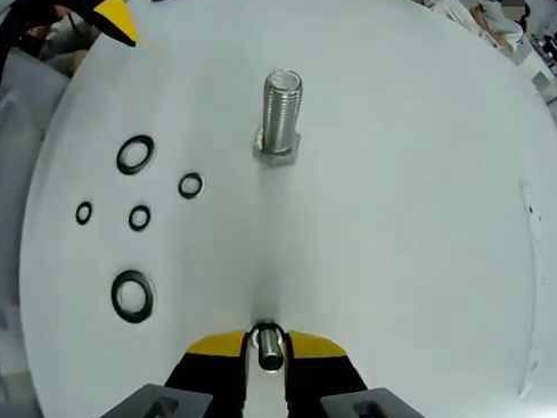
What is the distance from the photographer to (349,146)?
0.172 metres

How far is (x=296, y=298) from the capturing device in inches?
5.43

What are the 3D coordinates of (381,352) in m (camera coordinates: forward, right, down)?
(0.130, 0.071, 0.094)

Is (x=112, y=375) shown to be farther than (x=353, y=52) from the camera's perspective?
No

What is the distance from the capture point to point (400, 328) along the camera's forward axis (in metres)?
0.136

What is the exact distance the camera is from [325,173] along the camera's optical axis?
163 millimetres

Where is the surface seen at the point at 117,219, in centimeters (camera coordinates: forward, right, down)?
(14.3, -11.3, 0.5)

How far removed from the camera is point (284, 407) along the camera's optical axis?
11.6 cm

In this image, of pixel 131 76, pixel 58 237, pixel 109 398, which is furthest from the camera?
pixel 131 76

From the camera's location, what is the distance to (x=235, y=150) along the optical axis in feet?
0.536

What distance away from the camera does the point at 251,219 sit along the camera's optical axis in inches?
5.91

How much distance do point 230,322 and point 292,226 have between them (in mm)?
71

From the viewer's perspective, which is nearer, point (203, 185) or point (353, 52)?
point (203, 185)

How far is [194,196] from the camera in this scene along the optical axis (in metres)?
0.152

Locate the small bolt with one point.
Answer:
(270,350)

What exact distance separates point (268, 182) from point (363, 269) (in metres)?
0.084

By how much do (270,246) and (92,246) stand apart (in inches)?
5.10

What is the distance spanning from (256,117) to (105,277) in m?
0.160
